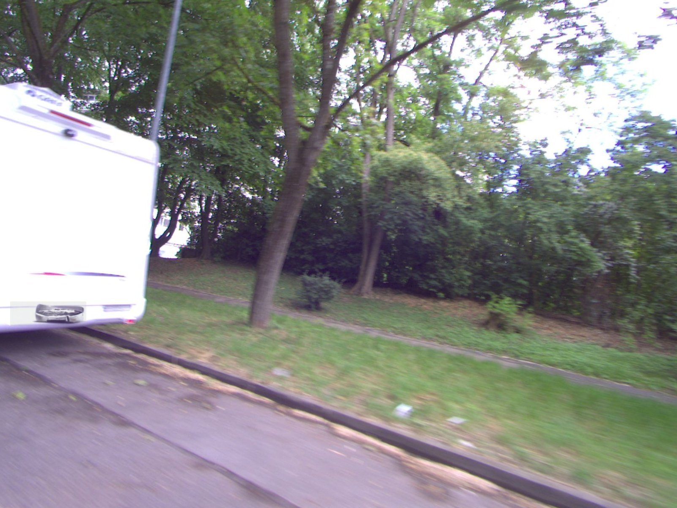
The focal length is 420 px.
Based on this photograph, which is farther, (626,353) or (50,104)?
(626,353)

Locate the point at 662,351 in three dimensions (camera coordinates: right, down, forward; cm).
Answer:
(853, 245, 1076)

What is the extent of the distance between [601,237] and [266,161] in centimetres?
1230

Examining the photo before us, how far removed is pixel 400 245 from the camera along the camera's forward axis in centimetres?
1545

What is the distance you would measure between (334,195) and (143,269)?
13.9 m

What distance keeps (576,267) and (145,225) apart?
1270cm

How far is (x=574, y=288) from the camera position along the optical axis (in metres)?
15.1

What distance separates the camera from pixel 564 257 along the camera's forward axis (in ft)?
41.8

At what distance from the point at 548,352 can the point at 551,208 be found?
4788 millimetres

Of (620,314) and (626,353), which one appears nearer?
(626,353)

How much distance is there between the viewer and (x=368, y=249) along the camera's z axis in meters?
15.9

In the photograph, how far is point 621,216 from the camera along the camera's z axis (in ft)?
38.6

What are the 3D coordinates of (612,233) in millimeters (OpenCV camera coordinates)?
(7754, -573, 11700)

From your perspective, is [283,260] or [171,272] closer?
[283,260]

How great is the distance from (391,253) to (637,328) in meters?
8.33

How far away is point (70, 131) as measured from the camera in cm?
469

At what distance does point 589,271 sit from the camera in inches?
464

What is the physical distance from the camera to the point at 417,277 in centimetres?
1533

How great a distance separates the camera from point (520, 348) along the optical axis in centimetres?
1022

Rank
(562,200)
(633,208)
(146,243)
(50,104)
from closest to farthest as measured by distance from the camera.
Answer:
(50,104) → (146,243) → (633,208) → (562,200)

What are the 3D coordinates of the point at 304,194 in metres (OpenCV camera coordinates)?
(-0.58, -0.98, 7.19)

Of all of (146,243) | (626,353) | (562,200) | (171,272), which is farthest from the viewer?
(171,272)

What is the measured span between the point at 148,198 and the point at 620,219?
1230 centimetres
